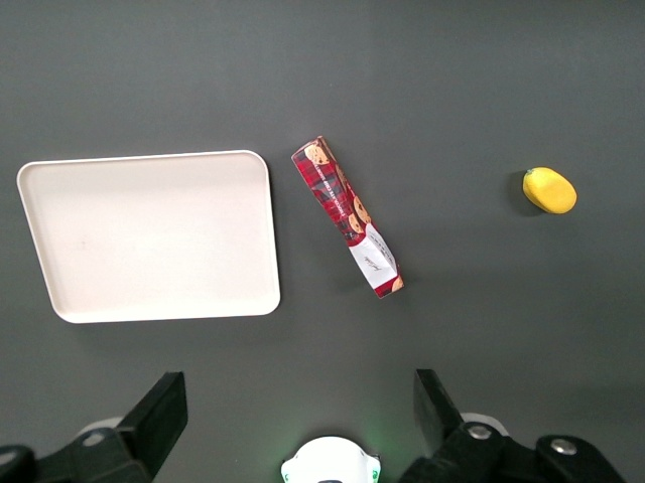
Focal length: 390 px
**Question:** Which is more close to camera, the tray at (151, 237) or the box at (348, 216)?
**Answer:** box

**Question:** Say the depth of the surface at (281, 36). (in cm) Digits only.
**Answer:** 51.1

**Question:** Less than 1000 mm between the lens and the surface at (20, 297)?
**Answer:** Yes

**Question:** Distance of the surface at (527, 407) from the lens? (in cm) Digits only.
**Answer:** 67.2

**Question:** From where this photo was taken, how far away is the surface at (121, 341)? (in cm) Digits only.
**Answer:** 64.4

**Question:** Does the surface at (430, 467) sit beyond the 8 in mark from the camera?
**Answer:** No

